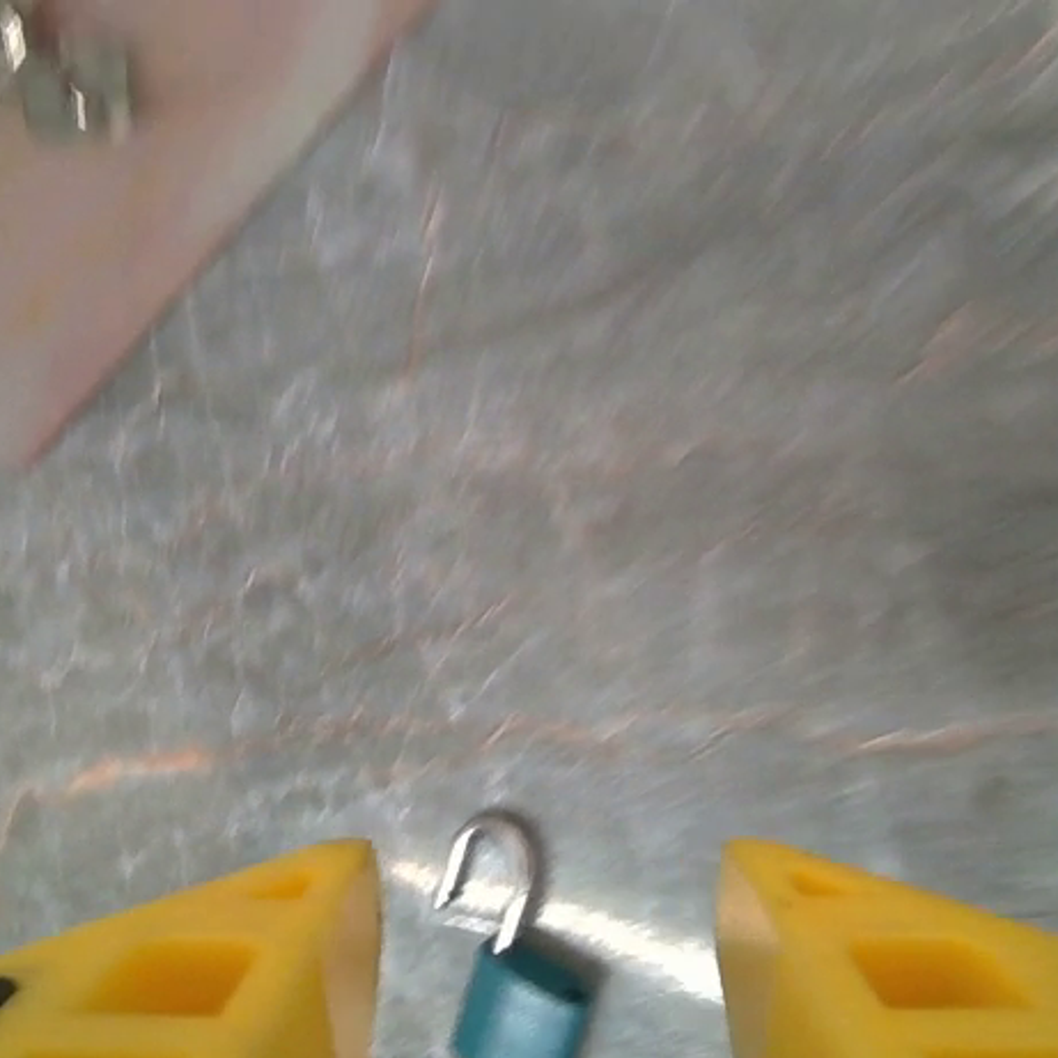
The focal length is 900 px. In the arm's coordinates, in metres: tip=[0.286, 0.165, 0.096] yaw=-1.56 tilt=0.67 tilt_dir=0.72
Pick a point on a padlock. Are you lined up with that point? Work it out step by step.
Padlock: at (522, 1024)
Where the gripper would land if it went straight down: (749, 749)
Error right in the picture ~ -0.042 m
Error up in the picture ~ -0.056 m
Picture right, in the arm's axes = (cos(yaw), sin(yaw)) = (cos(-1.56), sin(-1.56)) = (0.011, -1.000)
Picture up, in the arm's axes = (-sin(yaw), cos(yaw)) = (1.000, 0.011)
Move = error right * picture right + error up * picture up = -0.042 * (0.011, -1.000) + (-0.056) * (1.000, 0.011) = (-0.056, 0.041) m
Target = tip + move = (0.286, 0.165) + (-0.056, 0.041) = (0.230, 0.206) m
Length of the move = sqrt((-0.056)**2 + 0.041**2) = 0.069 m
Lined up (within 0.02 m)? 0.069 >= 0.02, so no
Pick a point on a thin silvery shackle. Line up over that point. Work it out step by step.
Thin silvery shackle: at (489, 868)
Where the gripper would land if it went straight down: (749, 749)
Error right in the picture ~ -0.054 m
Error up in the picture ~ -0.030 m
Picture right, in the arm's axes = (cos(yaw), sin(yaw)) = (cos(-1.56), sin(-1.56)) = (0.011, -1.000)
Picture up, in the arm's axes = (-sin(yaw), cos(yaw)) = (1.000, 0.011)
Move = error right * picture right + error up * picture up = -0.054 * (0.011, -1.000) + (-0.030) * (1.000, 0.011) = (-0.031, 0.054) m
Target = tip + move = (0.286, 0.165) + (-0.031, 0.054) = (0.255, 0.219) m
Length of the move = sqrt((-0.031)**2 + 0.054**2) = 0.062 m
Already lined up (within 0.02 m)? 0.062 >= 0.02, so no
